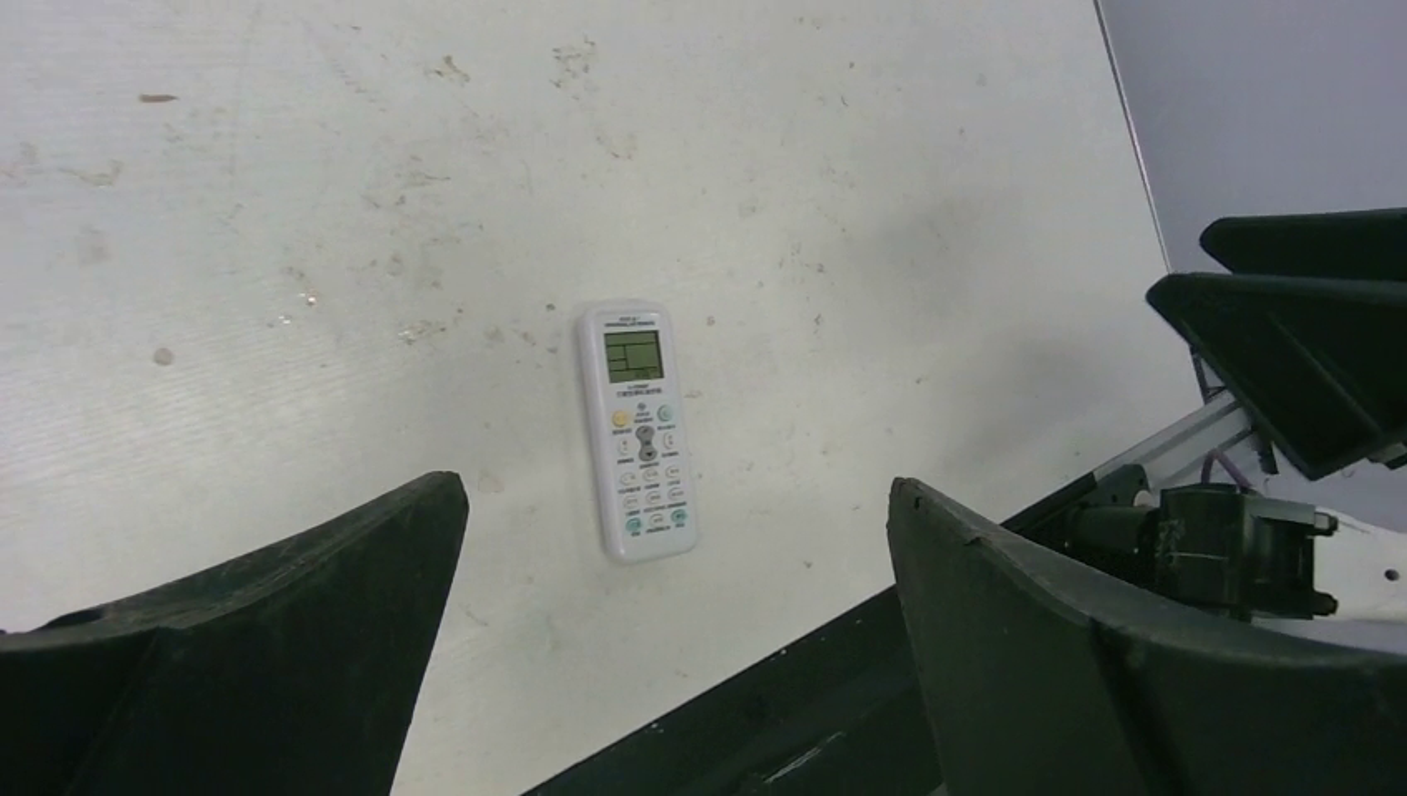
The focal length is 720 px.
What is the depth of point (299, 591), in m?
0.089
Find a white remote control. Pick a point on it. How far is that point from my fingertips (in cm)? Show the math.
Where the fingertips would meet: pixel (674, 488), depth ≈ 14.9 cm
White remote control: pixel (623, 330), depth ≈ 37.2 cm
Ahead = object depth − fingertip depth = 37.2 − 14.9 = 22.3 cm
Right of the fingertips ≈ -3.4 cm
Down from the fingertips ≈ -5.6 cm
Total distance = √(ahead² + right² + down²) = √(22.3² + (-3.4)² + (-5.6)²) = 23.2 cm
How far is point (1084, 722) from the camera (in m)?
0.073
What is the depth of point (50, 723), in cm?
5.6
